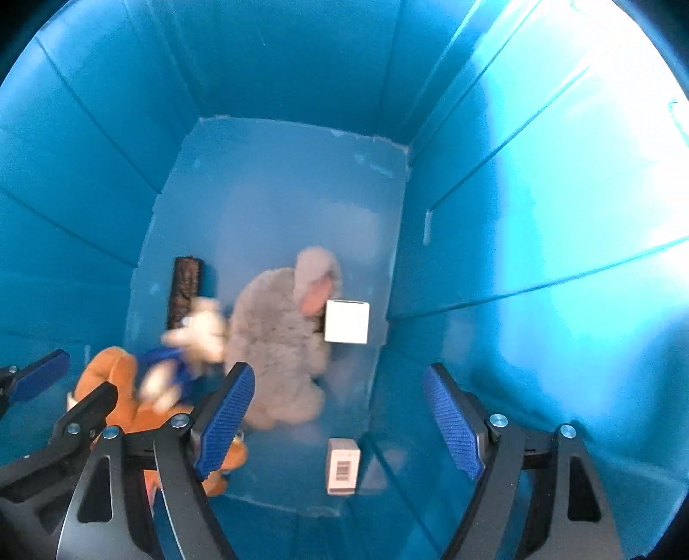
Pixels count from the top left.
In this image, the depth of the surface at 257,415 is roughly 8 inches.
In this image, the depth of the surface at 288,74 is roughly 8 inches.
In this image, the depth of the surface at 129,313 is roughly 9 inches.
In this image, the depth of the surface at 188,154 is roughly 11 inches.
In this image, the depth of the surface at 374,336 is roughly 10 inches.
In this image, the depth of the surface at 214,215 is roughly 10 inches.
